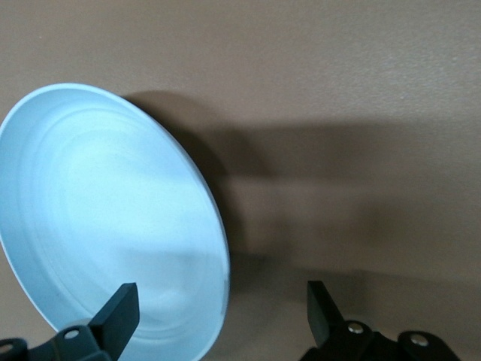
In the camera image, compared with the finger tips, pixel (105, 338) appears lower.
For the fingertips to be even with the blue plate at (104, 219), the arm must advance 0.053 m.
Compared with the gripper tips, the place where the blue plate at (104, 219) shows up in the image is higher.
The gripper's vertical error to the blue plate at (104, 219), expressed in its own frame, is 0.026 m up.
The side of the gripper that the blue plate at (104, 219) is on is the left.
